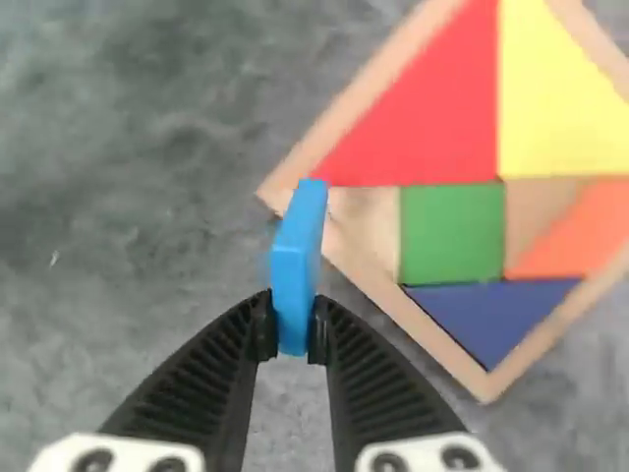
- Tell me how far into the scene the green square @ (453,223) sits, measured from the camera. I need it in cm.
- around 16.1 cm
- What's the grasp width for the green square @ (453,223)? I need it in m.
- around 0.037 m
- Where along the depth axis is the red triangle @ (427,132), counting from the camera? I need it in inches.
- around 6.1 in
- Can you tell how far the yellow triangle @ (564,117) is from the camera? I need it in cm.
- around 15.6 cm
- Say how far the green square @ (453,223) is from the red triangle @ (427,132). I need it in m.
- around 0.034 m
